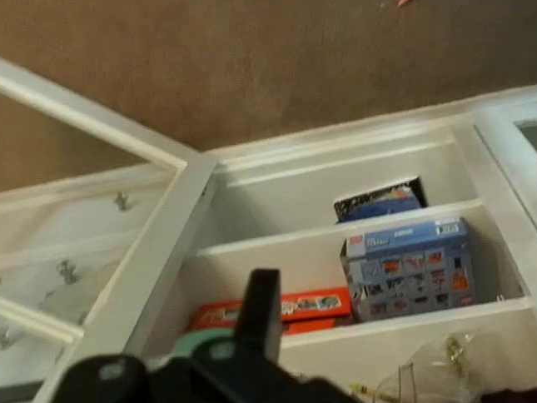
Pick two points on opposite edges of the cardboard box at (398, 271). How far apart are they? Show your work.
Physical size: about 19.4 cm
Endpoints: (347, 280), (470, 259)
Apparent size = sqrt((470 - 347)^2 + (280 - 259)^2) = 125 px
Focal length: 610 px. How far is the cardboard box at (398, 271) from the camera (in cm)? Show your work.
Distance from the camera = focal length * physical size / apparent size = 610 * 19.4 / 125 = 94.7 cm
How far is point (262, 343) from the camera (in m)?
0.13
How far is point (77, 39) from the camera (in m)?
1.25
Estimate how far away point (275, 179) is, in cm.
128.3
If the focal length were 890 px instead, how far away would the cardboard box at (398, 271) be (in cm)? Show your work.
Distance from the camera = focal length * physical size / apparent size = 890 * 19.4 / 125 = 138.1 cm
